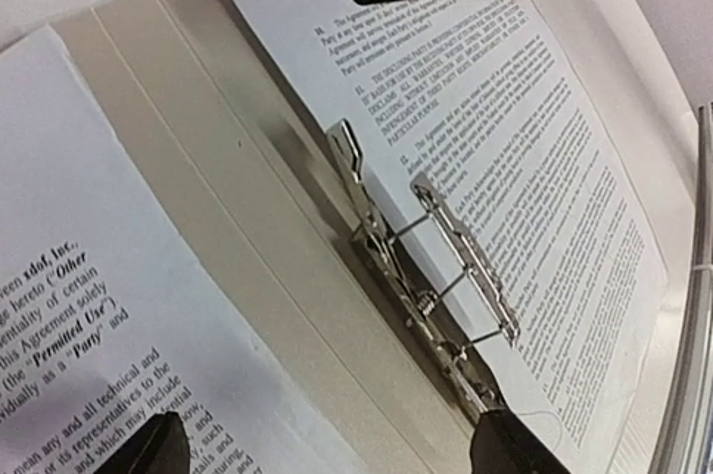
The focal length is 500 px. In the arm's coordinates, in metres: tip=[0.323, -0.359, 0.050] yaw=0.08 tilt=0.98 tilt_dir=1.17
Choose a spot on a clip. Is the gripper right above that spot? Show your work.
Clip: pixel (466, 245)
Where the gripper would land: (242, 426)
Error right in the picture ≈ 0.090 m
Error up in the picture ≈ 0.065 m
Picture right, in the arm's axes = (cos(yaw), sin(yaw)) = (cos(0.08), sin(0.08)) = (0.997, 0.080)
Picture up, in the arm's axes = (-sin(yaw), cos(yaw)) = (-0.080, 0.997)
Move = error right × picture right + error up × picture up = 0.090 × (0.997, 0.080) + 0.065 × (-0.080, 0.997) = (0.085, 0.072) m
New position = tip + move = (0.323, -0.359) + (0.085, 0.072) = (0.408, -0.287) m
Distance to move = √(0.085² + 0.072²) = 0.111 m
Lined up (within 0.02 m)? 0.111 ≥ 0.02, so no
